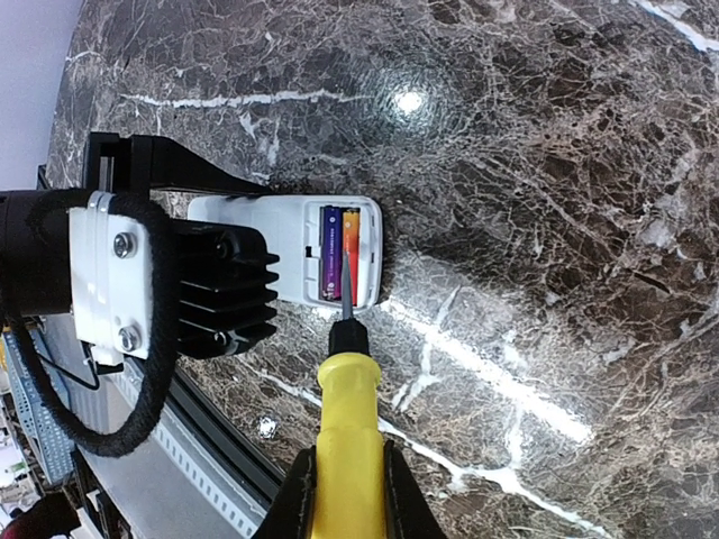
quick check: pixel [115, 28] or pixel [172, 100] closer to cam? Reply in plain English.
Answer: Pixel [172, 100] is nearer the lens.
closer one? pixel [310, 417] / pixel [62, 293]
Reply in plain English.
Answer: Should be pixel [62, 293].
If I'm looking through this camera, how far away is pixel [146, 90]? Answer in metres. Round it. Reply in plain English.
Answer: Maybe 0.27 m.
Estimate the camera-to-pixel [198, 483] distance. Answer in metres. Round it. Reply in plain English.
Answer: The depth is 0.31 m.
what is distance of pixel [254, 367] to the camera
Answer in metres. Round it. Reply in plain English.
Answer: 0.24 m.
